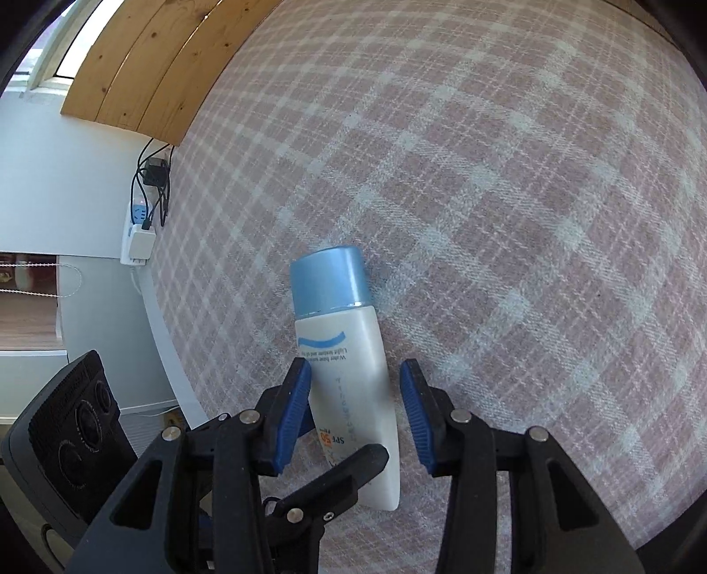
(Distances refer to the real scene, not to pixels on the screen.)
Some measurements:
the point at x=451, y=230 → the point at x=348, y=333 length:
6.6 cm.
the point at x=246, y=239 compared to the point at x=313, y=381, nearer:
The point at x=313, y=381.
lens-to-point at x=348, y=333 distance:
11.9 cm.
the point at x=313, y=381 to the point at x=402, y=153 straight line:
12.5 cm.
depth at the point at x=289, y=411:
8.4 cm.
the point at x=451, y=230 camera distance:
11.6 cm.
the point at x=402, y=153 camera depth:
13.0 cm.
